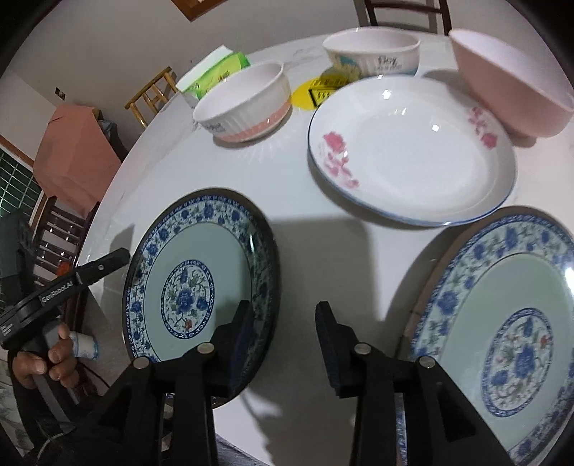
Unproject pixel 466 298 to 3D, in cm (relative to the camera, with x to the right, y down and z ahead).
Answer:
(10.6, 3.0, 9.3)

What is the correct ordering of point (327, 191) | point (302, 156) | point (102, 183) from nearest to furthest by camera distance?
point (327, 191) → point (302, 156) → point (102, 183)

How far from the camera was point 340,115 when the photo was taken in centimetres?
17.0

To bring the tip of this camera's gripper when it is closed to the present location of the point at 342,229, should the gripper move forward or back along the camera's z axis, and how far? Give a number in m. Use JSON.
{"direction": "forward", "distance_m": 0.022}

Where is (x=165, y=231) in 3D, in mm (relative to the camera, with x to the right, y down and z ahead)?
(-129, -18, 215)

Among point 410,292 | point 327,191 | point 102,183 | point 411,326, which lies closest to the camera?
point 411,326

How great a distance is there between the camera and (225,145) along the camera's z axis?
25.5 cm

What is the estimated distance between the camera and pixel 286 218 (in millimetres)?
173

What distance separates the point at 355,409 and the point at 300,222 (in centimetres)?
13.9

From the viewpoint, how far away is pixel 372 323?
4.75 inches

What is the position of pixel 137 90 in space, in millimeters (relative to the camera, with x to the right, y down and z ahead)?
(-1149, -1238, 1104)

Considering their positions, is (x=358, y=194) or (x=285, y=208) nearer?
(x=358, y=194)

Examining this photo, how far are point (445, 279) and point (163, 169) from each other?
1.290 ft

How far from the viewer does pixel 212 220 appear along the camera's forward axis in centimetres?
19.5

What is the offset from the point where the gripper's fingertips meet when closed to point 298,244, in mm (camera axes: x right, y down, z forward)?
(10, -39, 32)

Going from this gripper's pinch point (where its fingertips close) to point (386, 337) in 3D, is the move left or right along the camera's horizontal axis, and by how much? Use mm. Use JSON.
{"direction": "right", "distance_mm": 60}

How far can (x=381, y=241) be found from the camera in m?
0.136

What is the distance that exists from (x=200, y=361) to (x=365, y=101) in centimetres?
23.4

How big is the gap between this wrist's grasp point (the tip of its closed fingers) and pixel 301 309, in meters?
0.018

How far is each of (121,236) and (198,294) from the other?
0.246 metres

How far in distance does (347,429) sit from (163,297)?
0.196 m

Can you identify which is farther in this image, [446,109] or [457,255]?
[446,109]

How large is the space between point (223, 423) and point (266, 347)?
3.55 inches

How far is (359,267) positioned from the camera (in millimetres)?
137

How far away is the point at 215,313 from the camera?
0.161m

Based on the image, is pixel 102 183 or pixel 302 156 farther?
pixel 102 183

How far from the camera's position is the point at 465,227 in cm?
11.2
